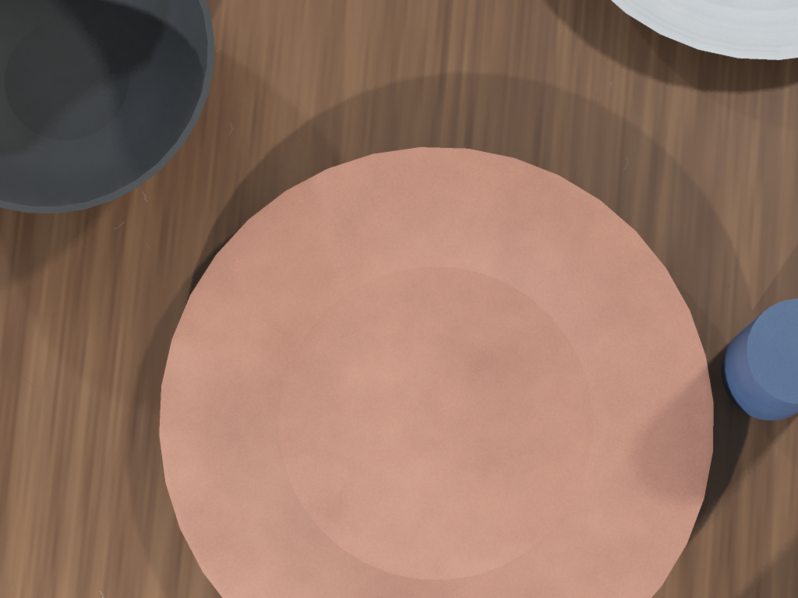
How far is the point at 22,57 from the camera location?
1.040 metres

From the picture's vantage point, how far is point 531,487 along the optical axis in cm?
101.2

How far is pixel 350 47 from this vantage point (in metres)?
1.045

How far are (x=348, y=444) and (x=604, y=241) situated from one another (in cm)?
14.6

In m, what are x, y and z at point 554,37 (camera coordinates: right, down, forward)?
(0.071, -0.120, 1.046)

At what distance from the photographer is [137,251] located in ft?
3.385

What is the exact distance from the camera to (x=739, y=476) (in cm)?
101.7

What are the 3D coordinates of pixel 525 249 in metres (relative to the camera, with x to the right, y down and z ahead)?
(0.057, -0.022, 1.022)

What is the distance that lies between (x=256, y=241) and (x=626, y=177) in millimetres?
171

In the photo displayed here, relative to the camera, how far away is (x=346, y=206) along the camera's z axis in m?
1.020

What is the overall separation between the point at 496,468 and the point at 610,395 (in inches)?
2.39

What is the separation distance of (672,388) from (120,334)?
0.815 ft

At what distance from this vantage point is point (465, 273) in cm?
102.6

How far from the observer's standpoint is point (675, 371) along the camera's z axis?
1.008 metres

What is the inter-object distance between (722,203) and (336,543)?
0.233 metres

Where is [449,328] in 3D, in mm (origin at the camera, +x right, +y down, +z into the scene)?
(23, 13, 1022)

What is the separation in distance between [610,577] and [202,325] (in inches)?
8.32

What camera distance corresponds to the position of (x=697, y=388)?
100.4 cm
